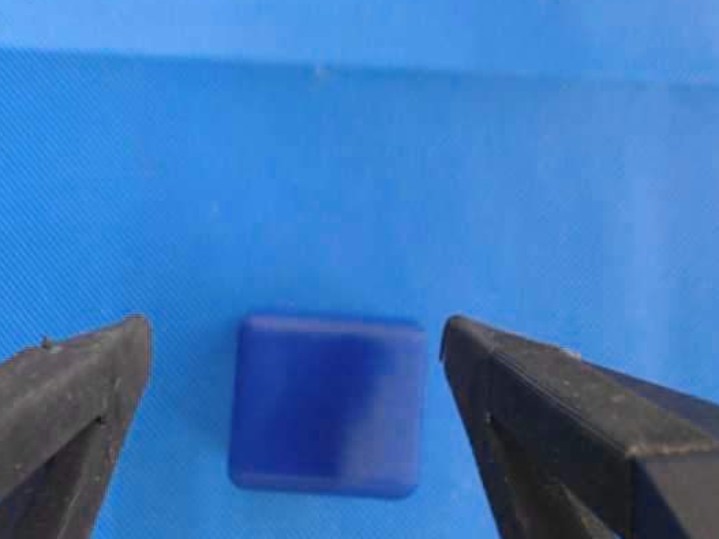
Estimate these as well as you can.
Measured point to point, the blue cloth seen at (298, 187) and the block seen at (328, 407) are 66 mm apart.
